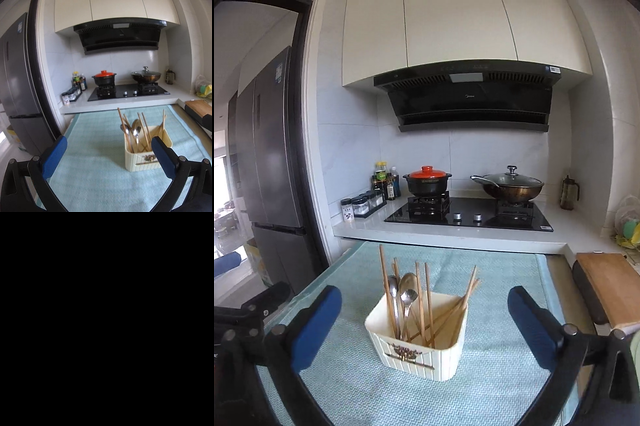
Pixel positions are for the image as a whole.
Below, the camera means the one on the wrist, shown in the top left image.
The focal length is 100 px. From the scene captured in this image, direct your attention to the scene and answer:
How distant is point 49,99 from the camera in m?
0.717

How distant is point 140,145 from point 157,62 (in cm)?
117.1

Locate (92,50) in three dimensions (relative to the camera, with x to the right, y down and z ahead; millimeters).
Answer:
(-164, -638, 1035)

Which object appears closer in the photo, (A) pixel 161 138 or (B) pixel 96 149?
(A) pixel 161 138

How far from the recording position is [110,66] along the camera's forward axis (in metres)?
1.200

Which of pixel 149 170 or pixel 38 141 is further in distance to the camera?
pixel 38 141

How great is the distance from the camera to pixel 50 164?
0.222ft

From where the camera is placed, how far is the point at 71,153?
17.58 inches

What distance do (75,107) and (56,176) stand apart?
1.892 feet

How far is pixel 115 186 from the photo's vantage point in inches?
10.89

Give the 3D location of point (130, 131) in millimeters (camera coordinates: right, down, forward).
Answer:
(93, 99, 371)

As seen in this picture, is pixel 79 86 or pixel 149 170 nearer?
pixel 149 170

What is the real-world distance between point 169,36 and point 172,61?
0.334 meters

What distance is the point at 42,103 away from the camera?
2.423ft

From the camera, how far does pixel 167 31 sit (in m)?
0.844

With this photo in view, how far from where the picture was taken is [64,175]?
0.330 metres

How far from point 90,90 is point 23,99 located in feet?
2.592

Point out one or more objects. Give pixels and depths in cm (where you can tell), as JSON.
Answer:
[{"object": "lidded wok", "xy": [146, 76], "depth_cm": 81.9}, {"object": "teal mat", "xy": [93, 138], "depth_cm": 53.3}, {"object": "black hob", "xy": [127, 93], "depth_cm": 90.6}, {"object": "dark fridge", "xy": [16, 84]}, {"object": "red-lidded pot", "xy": [104, 78], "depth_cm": 92.0}, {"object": "cream utensil holder", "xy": [142, 159], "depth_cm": 27.6}]
